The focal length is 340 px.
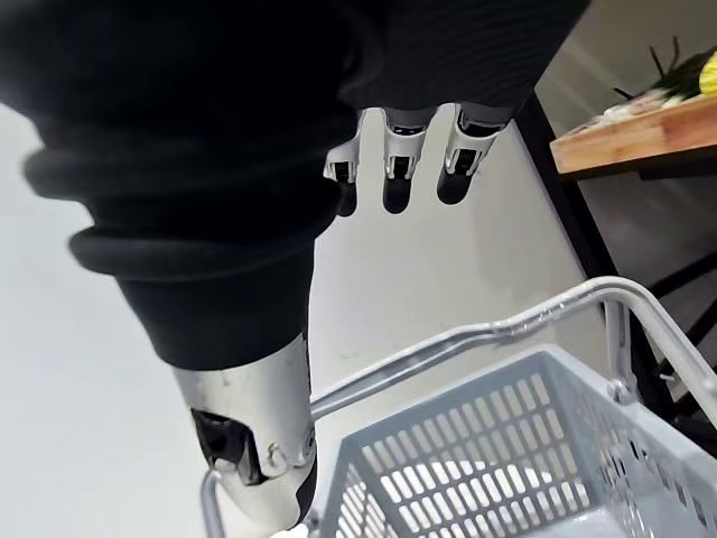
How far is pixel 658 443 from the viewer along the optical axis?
8.10 inches

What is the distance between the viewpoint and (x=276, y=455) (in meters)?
0.078

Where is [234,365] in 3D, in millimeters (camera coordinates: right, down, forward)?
(-23, 17, 68)

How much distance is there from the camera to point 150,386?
1.873ft

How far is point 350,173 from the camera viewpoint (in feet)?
0.547

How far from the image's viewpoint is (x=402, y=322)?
666 millimetres

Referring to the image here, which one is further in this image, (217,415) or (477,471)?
(477,471)

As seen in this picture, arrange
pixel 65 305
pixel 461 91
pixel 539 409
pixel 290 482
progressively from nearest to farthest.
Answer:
pixel 461 91
pixel 290 482
pixel 539 409
pixel 65 305

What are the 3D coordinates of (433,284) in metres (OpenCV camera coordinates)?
(0.170, 0.005, 0.687)

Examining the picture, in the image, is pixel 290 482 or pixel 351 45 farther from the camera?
pixel 290 482

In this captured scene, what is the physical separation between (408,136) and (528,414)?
330 millimetres

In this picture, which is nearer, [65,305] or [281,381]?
[281,381]

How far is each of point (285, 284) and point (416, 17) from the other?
0.150ft

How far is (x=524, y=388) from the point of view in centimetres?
35.5

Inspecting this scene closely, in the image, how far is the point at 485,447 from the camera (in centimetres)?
37.0

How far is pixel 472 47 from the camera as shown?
0.050 metres

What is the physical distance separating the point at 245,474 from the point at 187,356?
0.032 m

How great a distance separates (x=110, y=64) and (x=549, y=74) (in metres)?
1.097

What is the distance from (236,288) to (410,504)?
1.358 feet

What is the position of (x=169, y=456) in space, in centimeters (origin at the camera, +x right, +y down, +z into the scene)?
(-30.1, 29.4, 56.5)

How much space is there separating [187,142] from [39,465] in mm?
740

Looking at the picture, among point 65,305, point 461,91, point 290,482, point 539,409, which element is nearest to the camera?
point 461,91

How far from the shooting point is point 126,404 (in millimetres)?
560
